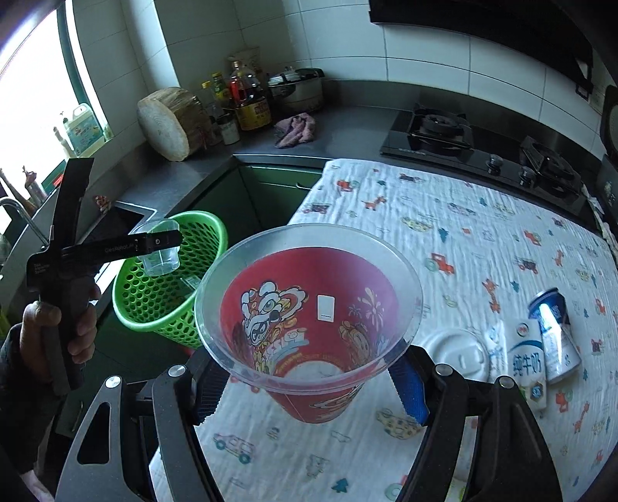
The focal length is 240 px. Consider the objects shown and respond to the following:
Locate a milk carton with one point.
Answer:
(527, 355)

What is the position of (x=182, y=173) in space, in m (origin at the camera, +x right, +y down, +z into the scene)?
(-0.412, -0.294, 0.662)

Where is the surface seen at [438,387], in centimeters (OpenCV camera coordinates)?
(4.5, 4.3, 6.6)

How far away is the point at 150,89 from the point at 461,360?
126.6 centimetres

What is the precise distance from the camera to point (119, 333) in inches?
17.24

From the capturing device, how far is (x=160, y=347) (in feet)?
1.834

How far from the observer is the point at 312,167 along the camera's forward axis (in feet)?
1.942

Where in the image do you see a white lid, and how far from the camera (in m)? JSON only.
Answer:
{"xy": [459, 355], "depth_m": 0.198}

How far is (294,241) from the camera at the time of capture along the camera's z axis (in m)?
0.119

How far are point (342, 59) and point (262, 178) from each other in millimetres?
623

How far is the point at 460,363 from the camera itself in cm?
19.3

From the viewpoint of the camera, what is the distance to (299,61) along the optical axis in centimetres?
75.2

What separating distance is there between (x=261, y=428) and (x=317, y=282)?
0.190 meters

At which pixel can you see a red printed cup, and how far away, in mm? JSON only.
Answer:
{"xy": [309, 308], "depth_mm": 134}

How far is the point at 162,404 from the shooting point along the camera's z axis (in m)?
0.055

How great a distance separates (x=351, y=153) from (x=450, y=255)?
377 millimetres

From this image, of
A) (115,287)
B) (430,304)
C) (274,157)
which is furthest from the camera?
(274,157)

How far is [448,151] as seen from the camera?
505 millimetres

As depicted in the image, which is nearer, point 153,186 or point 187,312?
point 187,312

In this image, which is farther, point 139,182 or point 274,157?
point 139,182

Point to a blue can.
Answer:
[554, 331]
